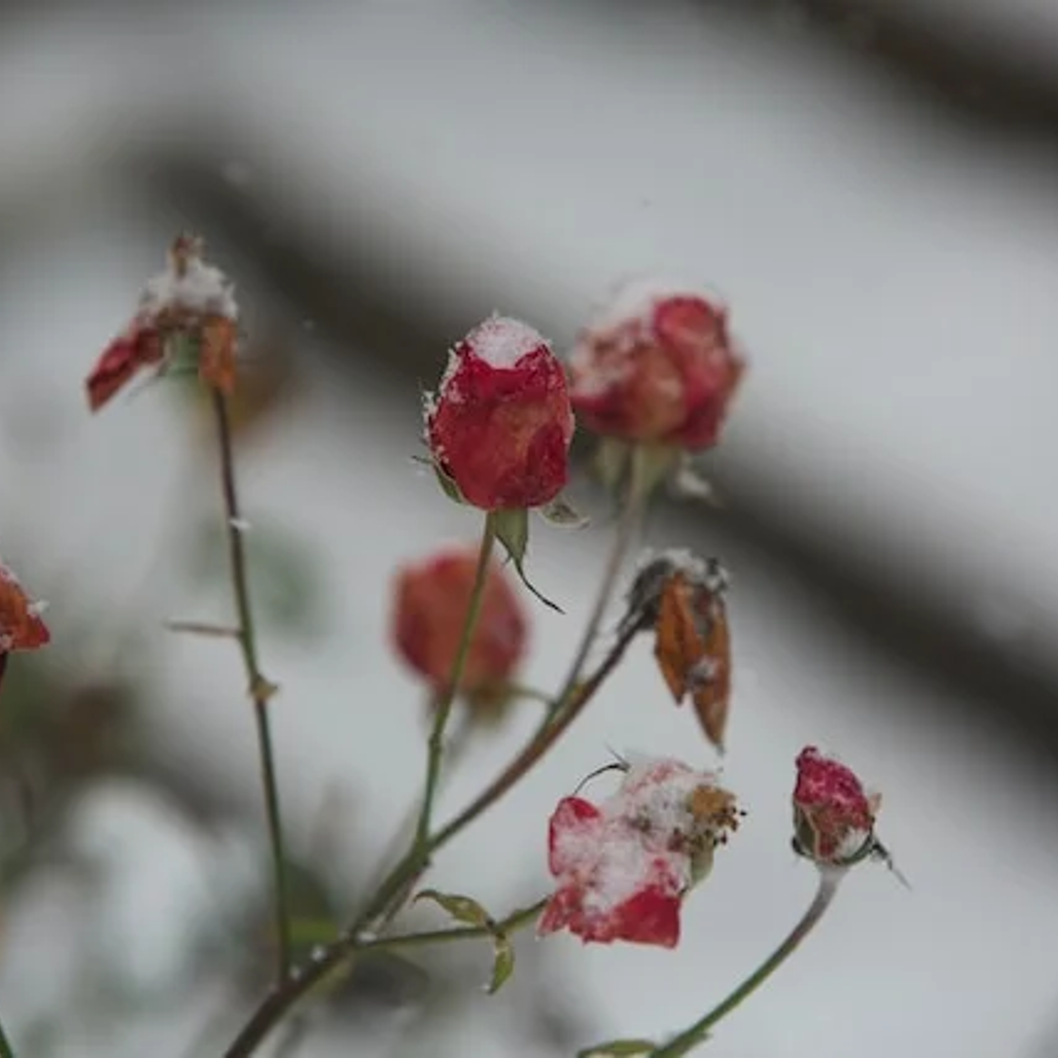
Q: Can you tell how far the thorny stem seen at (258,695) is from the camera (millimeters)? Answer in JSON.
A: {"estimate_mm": 488}
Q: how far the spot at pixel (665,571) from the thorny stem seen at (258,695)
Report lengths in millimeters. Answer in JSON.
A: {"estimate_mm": 66}
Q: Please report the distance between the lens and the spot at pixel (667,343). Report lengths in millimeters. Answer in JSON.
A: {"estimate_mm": 501}
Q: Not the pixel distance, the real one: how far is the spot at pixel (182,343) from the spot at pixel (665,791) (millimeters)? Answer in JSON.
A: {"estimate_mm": 108}
